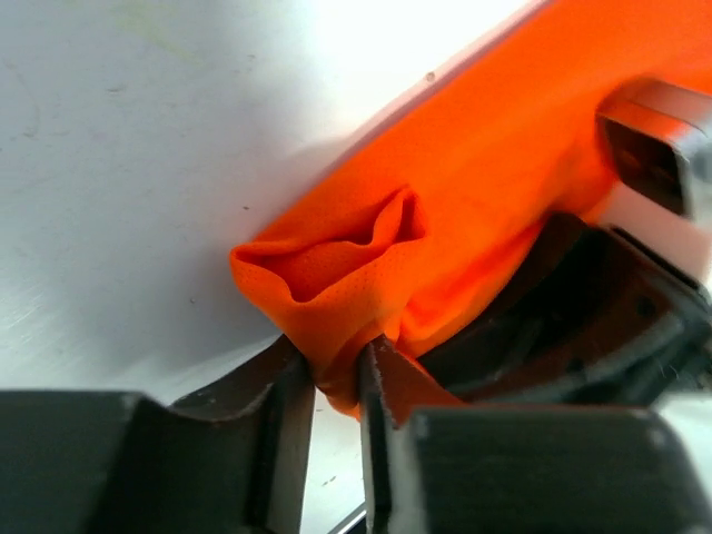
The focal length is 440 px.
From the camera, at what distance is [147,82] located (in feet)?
0.260

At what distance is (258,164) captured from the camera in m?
0.103

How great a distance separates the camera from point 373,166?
0.386 feet

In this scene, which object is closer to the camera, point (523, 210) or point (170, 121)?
point (170, 121)

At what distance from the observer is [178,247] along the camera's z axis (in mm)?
103

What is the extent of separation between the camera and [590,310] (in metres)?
0.171

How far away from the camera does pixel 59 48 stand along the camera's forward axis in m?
0.069

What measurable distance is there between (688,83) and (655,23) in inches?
1.41

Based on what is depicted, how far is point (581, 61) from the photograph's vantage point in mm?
130

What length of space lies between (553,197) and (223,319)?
0.435ft

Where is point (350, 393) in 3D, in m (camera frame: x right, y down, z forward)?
(-0.001, 0.038, 0.133)

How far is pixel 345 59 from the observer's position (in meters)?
0.100

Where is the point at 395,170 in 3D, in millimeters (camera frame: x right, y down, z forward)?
(11, -27, 120)

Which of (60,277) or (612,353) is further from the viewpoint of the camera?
(612,353)

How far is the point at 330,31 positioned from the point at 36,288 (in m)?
0.083

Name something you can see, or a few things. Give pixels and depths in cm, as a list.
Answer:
- orange cloth [335, 279]: 12.0 cm

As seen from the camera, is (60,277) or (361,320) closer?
(60,277)

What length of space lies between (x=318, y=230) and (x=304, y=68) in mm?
40
